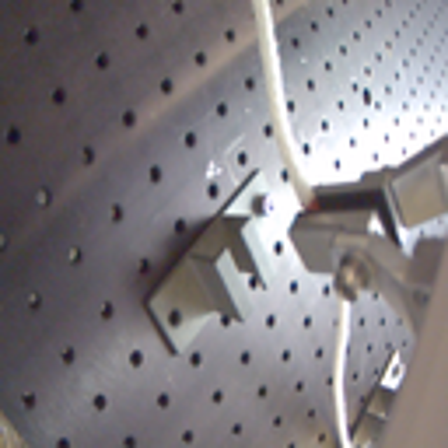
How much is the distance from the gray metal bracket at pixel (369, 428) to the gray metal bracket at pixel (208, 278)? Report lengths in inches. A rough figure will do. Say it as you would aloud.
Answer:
eight inches
